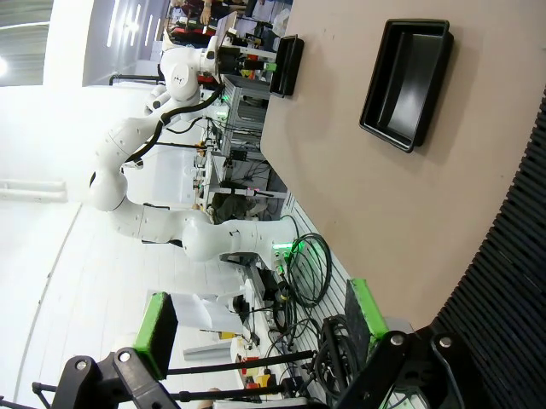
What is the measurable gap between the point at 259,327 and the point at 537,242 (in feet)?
3.795

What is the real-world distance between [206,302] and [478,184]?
1.276 meters

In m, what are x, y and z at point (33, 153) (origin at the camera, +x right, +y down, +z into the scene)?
(-3.286, -0.801, 3.281)

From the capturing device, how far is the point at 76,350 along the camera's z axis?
6.822 ft

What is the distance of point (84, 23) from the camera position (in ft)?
9.243

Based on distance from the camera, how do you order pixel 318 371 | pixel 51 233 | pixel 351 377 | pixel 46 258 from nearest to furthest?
pixel 351 377
pixel 318 371
pixel 46 258
pixel 51 233

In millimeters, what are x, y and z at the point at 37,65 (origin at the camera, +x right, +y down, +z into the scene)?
(-3027, -1890, 2808)

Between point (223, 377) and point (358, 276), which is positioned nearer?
point (358, 276)

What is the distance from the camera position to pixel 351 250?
0.536 m

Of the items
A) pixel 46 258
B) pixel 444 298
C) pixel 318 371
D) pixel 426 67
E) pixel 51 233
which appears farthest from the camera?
pixel 51 233

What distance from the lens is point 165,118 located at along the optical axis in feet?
2.914

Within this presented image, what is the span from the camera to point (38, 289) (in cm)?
240.1

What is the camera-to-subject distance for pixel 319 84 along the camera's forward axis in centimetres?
68.6

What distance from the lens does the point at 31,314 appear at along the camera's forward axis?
212.4 cm

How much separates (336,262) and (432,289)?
0.496 m

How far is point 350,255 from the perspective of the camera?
53.9cm

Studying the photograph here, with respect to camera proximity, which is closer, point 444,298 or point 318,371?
point 444,298

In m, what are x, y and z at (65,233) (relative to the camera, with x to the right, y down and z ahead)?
(-2.567, 0.266, 3.210)

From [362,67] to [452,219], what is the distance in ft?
1.119

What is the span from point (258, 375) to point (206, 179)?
1.787 m

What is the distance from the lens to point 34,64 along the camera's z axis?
2.785 metres

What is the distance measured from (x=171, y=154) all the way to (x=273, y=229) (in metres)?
1.949

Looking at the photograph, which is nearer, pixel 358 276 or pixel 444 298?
pixel 444 298
